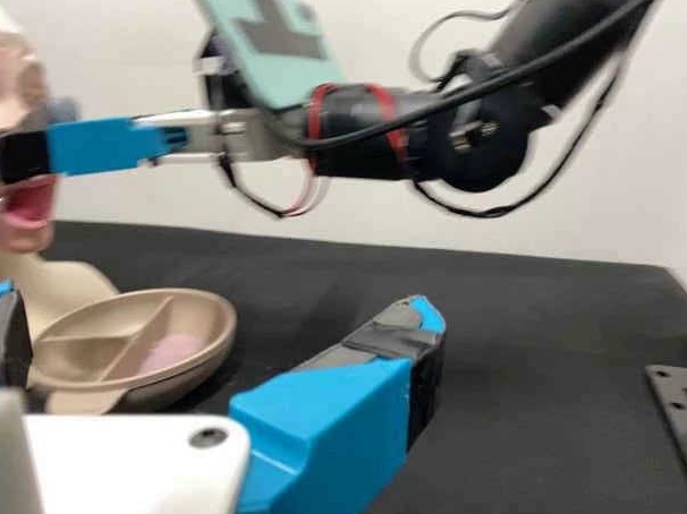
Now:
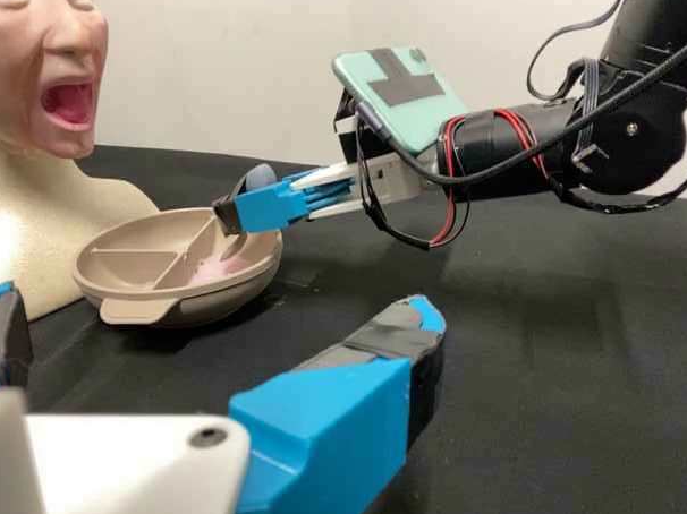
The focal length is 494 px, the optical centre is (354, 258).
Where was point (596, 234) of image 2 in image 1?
[533, 305]
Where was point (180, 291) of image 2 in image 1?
[129, 381]
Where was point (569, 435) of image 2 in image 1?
[499, 513]
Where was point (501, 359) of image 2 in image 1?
[440, 437]
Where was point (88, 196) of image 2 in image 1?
[45, 282]
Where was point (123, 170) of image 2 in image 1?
[84, 248]
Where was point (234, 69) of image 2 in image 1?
hidden
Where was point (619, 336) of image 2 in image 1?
[549, 409]
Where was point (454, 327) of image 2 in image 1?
hidden
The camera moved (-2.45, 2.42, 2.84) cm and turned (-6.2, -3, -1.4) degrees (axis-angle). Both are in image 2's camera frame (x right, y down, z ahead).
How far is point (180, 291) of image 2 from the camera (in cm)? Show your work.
Match in image 1: (129, 381)
Lens distortion: small
Corrected for the turn = (129, 381) rotated by (6.2, 3, 1.4) degrees = (161, 319)
Shift in y = 319 - 291 = 28 px
Pixels from centre = 319 - 258 = 61 px
Depth = (focal length * move down - pixels from centre * move ahead) / shift = (494 * 2.42 - 61 * 2.84) / 28 = (1195.48 - 173.24) / 28 = 1022.24 / 28 = 36.5 cm
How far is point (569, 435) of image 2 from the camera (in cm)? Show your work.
Match in image 1: (499, 513)
Lens distortion: small
Corrected for the turn = (499, 513) rotated by (6.2, 3, 1.4) degrees = (514, 456)
Shift in x = 514 - 569 = -55 px
Pixels from centre = 514 - 354 = 160 px
Depth = (focal length * move right - pixels from centre * move ahead) / shift = (494 * (-2.45) - 160 * 2.84) / (-55) = (-1210.3 - 454.4) / (-55) = -1664.7 / (-55) = 30.3 cm
